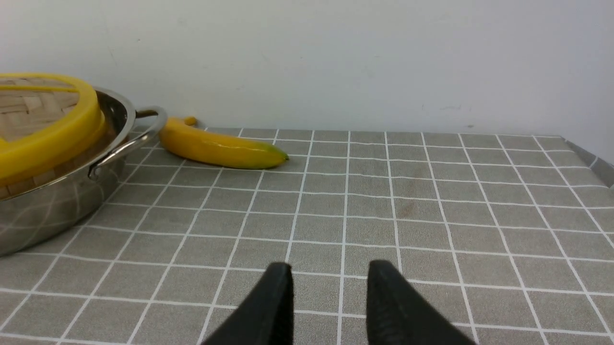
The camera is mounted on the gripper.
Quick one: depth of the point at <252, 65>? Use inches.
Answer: 20.2 in
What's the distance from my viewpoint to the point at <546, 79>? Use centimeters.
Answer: 50.0 cm
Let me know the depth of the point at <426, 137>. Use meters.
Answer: 0.525 m
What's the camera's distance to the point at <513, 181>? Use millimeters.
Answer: 437 mm
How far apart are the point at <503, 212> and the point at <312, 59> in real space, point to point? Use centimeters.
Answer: 26.5 cm
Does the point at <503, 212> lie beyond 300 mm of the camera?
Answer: Yes
